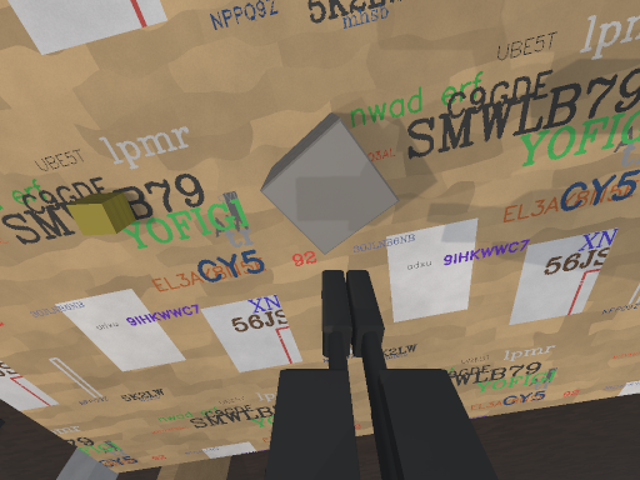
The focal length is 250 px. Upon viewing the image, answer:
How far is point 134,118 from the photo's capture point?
0.473ft

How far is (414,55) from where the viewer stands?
0.444ft

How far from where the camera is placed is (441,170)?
16.7 centimetres

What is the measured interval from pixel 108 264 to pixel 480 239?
0.946 feet

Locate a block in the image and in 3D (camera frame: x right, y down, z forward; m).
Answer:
[328, 185], at (0.004, -0.026, 0.119)

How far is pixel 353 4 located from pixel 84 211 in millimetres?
188

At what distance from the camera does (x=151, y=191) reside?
16.6 centimetres

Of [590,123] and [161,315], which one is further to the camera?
[161,315]

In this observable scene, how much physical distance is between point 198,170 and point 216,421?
1.030 feet

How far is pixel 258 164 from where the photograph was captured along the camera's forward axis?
0.525ft

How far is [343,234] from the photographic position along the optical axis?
132 millimetres

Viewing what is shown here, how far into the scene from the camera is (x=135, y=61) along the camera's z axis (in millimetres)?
131

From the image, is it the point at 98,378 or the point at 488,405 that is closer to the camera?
the point at 98,378

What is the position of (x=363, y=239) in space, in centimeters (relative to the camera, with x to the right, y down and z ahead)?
(3.3, 0.0, 19.1)

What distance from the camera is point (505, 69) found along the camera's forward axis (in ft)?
0.461

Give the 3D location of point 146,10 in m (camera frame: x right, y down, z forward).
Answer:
(-0.084, -0.112, 0.122)

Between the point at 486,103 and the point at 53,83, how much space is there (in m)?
0.243

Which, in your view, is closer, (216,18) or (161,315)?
(216,18)
